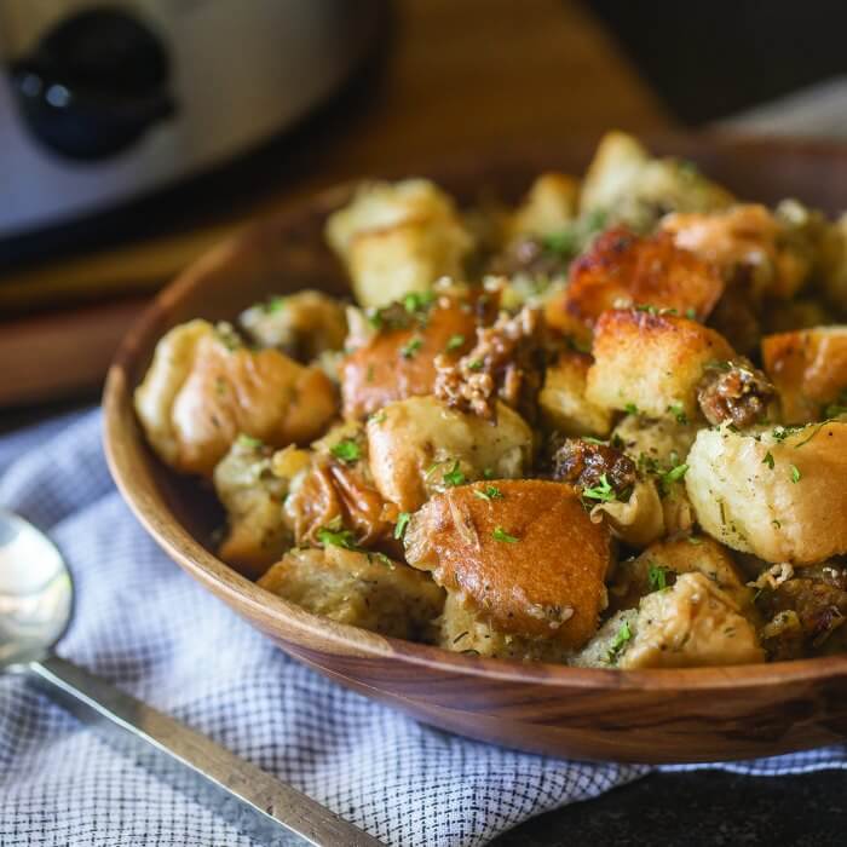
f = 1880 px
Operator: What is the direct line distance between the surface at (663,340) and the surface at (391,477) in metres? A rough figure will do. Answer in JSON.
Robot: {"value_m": 0.06}
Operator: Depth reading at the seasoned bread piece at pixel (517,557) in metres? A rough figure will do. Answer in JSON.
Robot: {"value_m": 0.37}
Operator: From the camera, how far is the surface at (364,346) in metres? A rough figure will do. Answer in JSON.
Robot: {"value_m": 0.43}
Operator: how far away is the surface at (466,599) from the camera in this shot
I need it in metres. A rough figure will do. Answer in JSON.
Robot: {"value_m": 0.37}
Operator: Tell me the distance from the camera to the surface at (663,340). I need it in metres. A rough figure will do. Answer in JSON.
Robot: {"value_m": 0.39}
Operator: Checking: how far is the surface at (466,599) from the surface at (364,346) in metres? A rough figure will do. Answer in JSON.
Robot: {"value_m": 0.08}
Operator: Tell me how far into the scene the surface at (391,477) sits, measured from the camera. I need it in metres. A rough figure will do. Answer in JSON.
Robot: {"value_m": 0.39}
